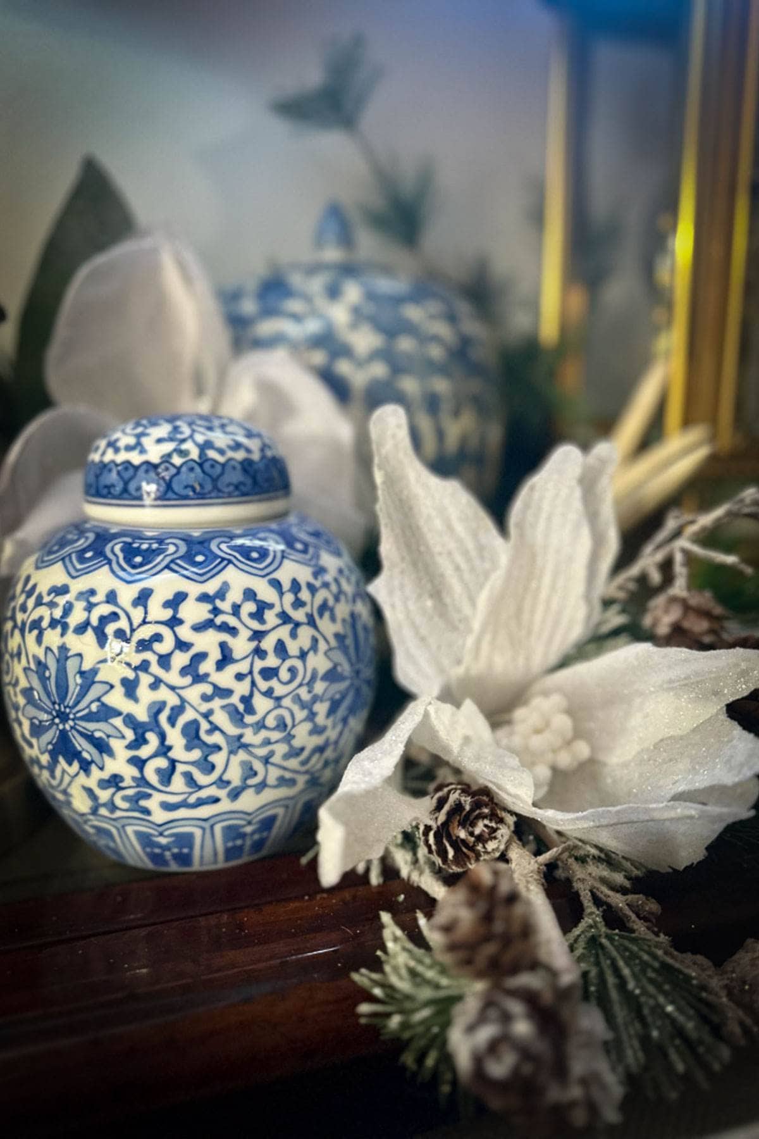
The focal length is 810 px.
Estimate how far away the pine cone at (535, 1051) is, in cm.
22.7
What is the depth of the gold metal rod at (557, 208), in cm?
74.9
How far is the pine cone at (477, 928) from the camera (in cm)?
24.2
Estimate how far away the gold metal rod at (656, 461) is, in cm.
57.1
